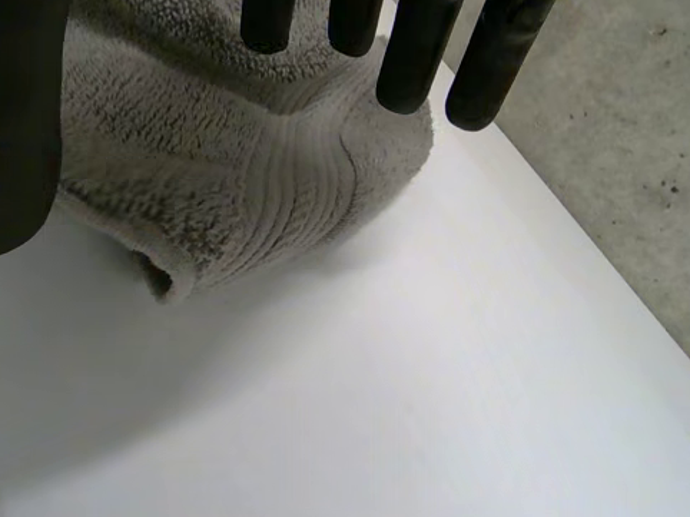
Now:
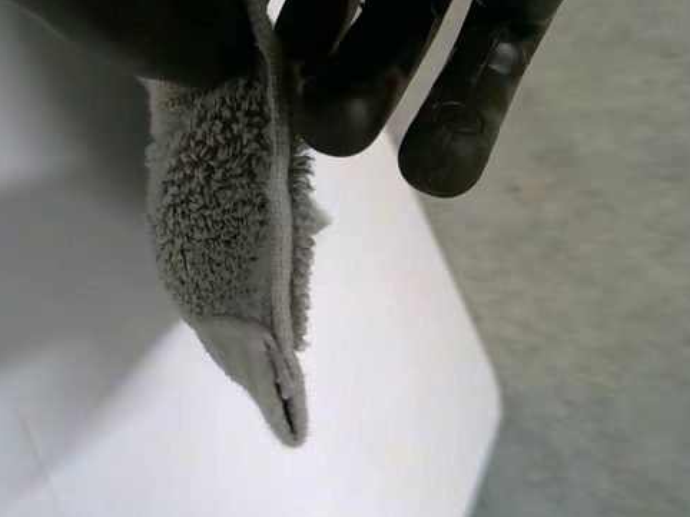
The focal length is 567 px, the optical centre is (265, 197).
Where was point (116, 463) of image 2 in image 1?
out of view
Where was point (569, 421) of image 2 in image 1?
out of view
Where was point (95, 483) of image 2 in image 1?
out of view
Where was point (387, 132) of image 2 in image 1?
[657, 319]
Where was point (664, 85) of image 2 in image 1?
out of view
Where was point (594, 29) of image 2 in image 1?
out of view
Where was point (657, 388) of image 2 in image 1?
out of view
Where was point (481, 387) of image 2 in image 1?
out of view
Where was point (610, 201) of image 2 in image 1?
out of view
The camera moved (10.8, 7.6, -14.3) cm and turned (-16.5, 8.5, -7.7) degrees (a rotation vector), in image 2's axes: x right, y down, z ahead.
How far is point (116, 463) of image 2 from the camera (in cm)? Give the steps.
Same point in image 1: out of view, so can't triangulate
Estimated depth ~ 27.1 cm
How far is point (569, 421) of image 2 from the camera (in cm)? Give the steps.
Same point in image 1: out of view, so can't triangulate
Estimated depth ~ 65.4 cm
